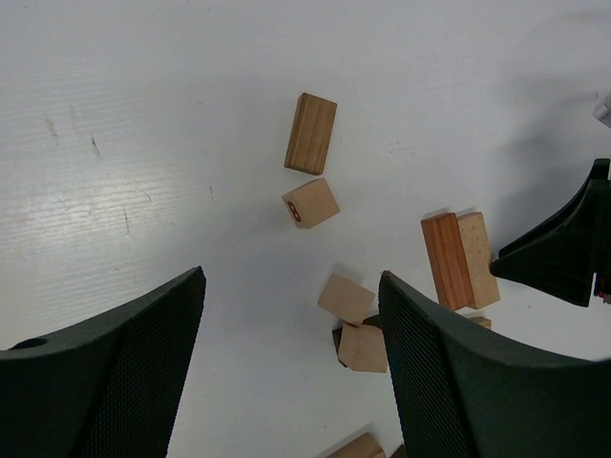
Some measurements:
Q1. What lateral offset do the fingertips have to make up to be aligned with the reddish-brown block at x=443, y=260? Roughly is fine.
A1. 131 mm right

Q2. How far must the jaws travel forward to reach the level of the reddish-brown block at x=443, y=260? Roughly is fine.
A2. 115 mm

